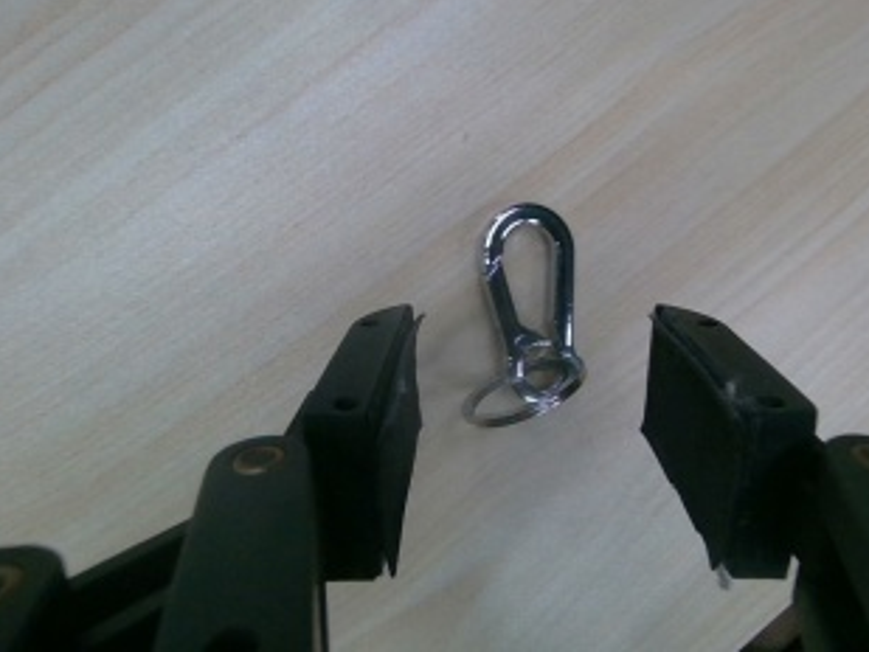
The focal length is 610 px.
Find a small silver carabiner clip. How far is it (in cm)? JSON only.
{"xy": [538, 355], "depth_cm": 15.2}
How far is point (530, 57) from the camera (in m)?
0.15
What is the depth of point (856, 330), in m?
0.17
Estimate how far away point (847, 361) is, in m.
0.17
